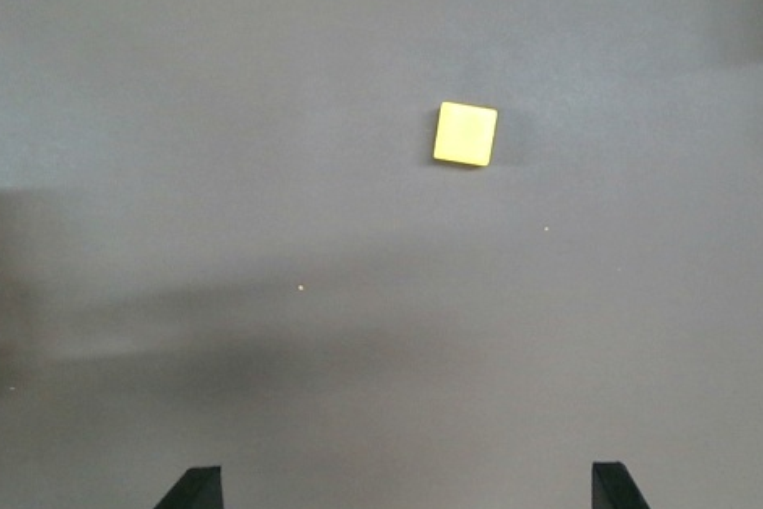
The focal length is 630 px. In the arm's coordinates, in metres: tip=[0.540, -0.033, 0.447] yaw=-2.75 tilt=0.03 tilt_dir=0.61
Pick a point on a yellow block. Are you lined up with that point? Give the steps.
Yellow block: at (465, 135)
Where the gripper would land: (446, 252)
Offset right in the picture ≈ 0.019 m
Offset up in the picture ≈ 0.110 m
Picture right, in the arm's axes = (cos(yaw), sin(yaw)) = (cos(-2.75), sin(-2.75)) = (-0.924, -0.382)
Picture up, in the arm's axes = (-sin(yaw), cos(yaw)) = (0.382, -0.924)
Move = offset right × picture right + offset up × picture up = 0.019 × (-0.924, -0.382) + 0.110 × (0.382, -0.924) = (0.024, -0.109) m
Target = tip + move = (0.540, -0.033) + (0.024, -0.109) = (0.564, -0.142) m
Distance to move = √(0.024² + (-0.109)²) = 0.112 m
Lined up (within 0.02 m)? 0.112 ≥ 0.02, so no
